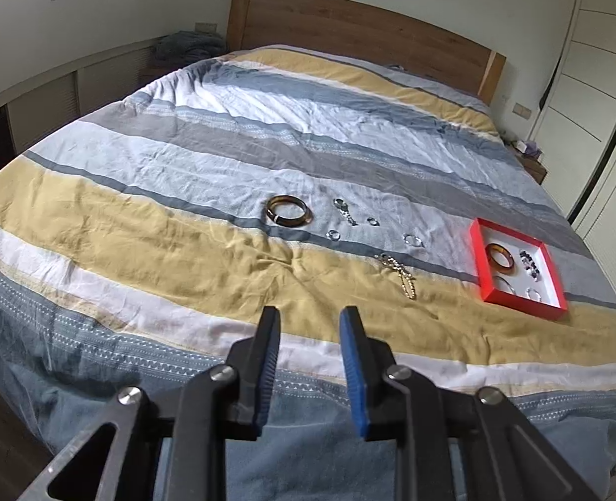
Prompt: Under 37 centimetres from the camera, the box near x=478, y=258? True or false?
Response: false

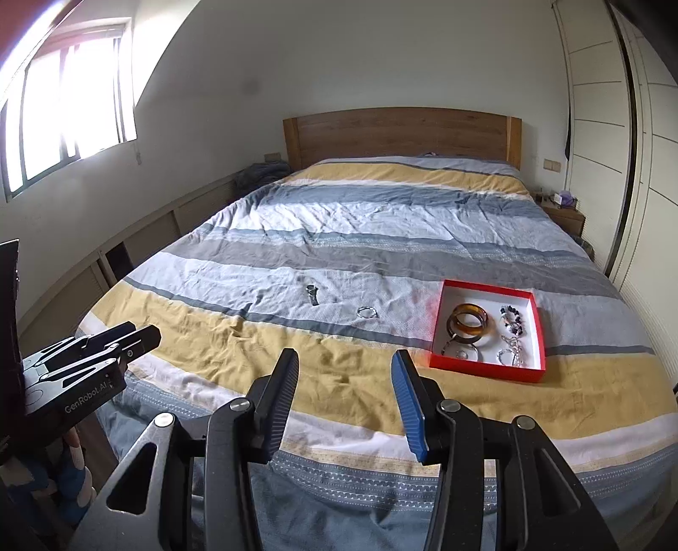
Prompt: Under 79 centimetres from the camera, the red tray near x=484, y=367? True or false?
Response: true

